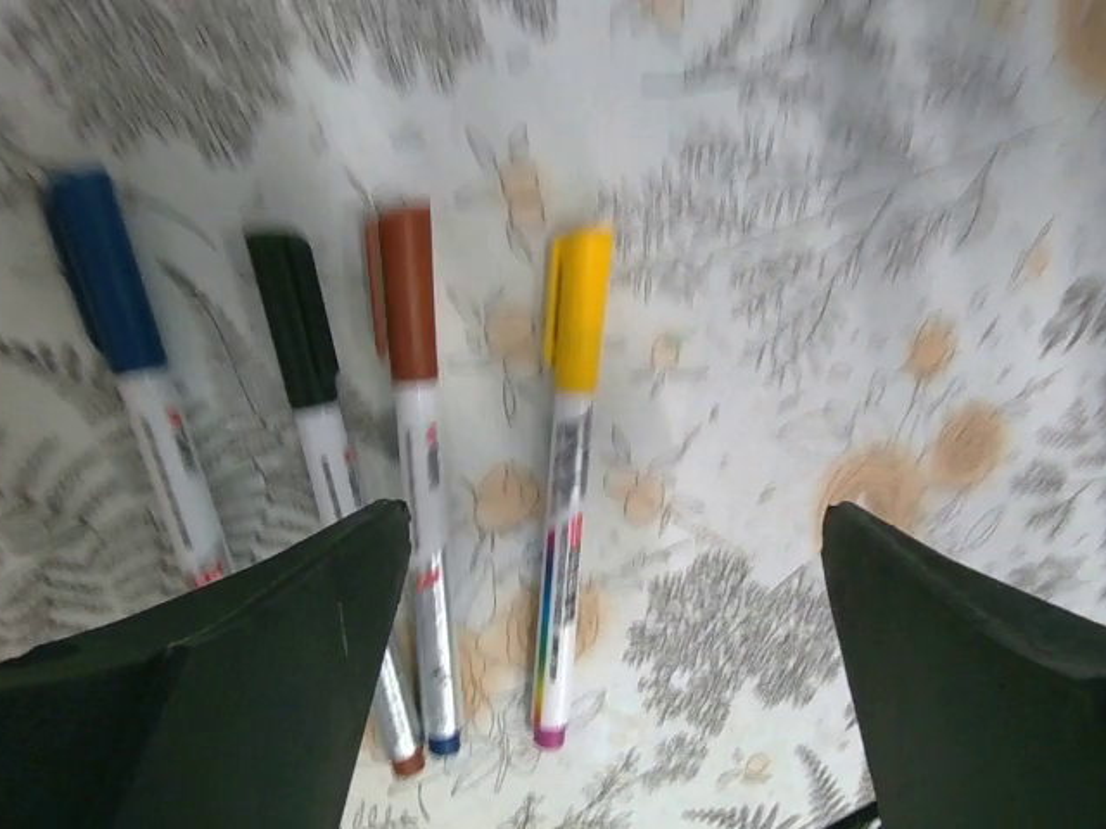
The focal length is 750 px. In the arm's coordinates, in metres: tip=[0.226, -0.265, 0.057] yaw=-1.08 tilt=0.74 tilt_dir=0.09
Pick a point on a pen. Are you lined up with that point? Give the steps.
Pen: at (82, 206)
Spot straight below the gripper: (557, 465)
Error right in the picture ~ -0.097 m
Error up in the picture ~ 0.061 m
Picture right, in the arm's axes = (cos(yaw), sin(yaw)) = (cos(-1.08), sin(-1.08)) = (0.471, -0.882)
Picture up, in the arm's axes = (-sin(yaw), cos(yaw)) = (0.882, 0.471)
Move = error right * picture right + error up * picture up = -0.097 * (0.471, -0.882) + 0.061 * (0.882, 0.471) = (0.008, 0.114) m
Target = tip + move = (0.226, -0.265) + (0.008, 0.114) = (0.234, -0.151) m
Distance to move = sqrt(0.008**2 + 0.114**2) = 0.114 m
Lined up (within 0.02 m)? 0.114 >= 0.02, so no
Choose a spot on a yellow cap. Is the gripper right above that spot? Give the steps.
Yellow cap: at (579, 259)
Spot straight below the gripper: (557, 465)
Error right in the picture ~ 0.006 m
Error up in the picture ~ 0.051 m
Picture right, in the arm's axes = (cos(yaw), sin(yaw)) = (cos(-1.08), sin(-1.08)) = (0.471, -0.882)
Picture up, in the arm's axes = (-sin(yaw), cos(yaw)) = (0.882, 0.471)
Move = error right * picture right + error up * picture up = 0.006 * (0.471, -0.882) + 0.051 * (0.882, 0.471) = (0.048, 0.019) m
Target = tip + move = (0.226, -0.265) + (0.048, 0.019) = (0.274, -0.246) m
Distance to move = sqrt(0.048**2 + 0.019**2) = 0.052 m
Lined up (within 0.02 m)? 0.052 >= 0.02, so no
